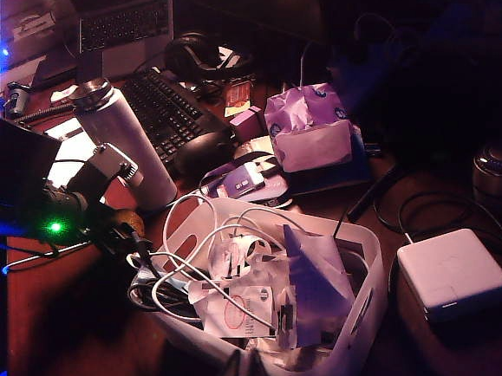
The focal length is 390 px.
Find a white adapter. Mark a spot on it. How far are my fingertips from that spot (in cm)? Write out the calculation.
Where the fingertips would meet: at (245, 356), depth ≈ 9.6 cm
White adapter: at (455, 278), depth ≈ 36.9 cm
Ahead = object depth − fingertip depth = 36.9 − 9.6 = 27.3 cm
Right of the fingertips ≈ 17.0 cm
Down from the fingertips ≈ 3.3 cm
Straight-line distance = √(ahead² + right² + down²) = √(27.3² + 17.0² + 3.3²) = 32.3 cm
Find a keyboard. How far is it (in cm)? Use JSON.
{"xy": [124, 26], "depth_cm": 108.5}
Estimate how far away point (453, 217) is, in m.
0.46
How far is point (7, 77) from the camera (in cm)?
128.5
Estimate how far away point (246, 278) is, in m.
0.37
